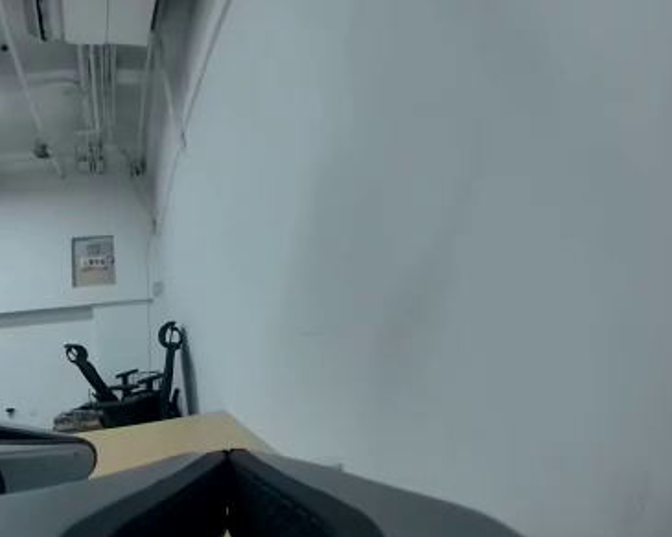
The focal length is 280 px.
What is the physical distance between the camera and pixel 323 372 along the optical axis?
1.614 feet

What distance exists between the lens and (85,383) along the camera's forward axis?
191.9 cm

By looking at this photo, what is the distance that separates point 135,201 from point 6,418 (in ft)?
9.572

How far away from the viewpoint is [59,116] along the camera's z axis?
5.455 ft

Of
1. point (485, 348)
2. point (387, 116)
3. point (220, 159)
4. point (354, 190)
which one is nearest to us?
point (485, 348)

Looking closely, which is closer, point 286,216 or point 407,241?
point 407,241

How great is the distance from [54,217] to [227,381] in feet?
9.632

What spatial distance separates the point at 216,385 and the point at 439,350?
1.027 meters

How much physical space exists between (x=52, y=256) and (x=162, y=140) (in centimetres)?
173.5

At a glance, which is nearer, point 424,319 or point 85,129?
point 424,319

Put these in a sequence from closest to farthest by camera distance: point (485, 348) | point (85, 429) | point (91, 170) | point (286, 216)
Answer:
point (485, 348)
point (286, 216)
point (85, 429)
point (91, 170)

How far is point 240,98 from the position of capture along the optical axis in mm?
756

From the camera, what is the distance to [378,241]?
16.07 inches

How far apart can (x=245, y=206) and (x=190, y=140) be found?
831 mm

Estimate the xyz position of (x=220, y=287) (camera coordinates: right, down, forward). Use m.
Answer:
(-0.412, 0.063, 0.949)

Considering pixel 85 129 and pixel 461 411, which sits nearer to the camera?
pixel 461 411

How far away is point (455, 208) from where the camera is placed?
32.4cm

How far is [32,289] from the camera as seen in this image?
5.607 feet

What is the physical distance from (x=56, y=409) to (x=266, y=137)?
10.806 ft

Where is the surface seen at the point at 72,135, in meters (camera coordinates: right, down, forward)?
(-2.441, -1.518, 1.891)

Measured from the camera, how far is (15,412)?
132.1 centimetres

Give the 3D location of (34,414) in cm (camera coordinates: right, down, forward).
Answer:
(-296.4, 146.3, 145.9)

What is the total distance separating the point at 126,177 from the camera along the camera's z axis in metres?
2.598
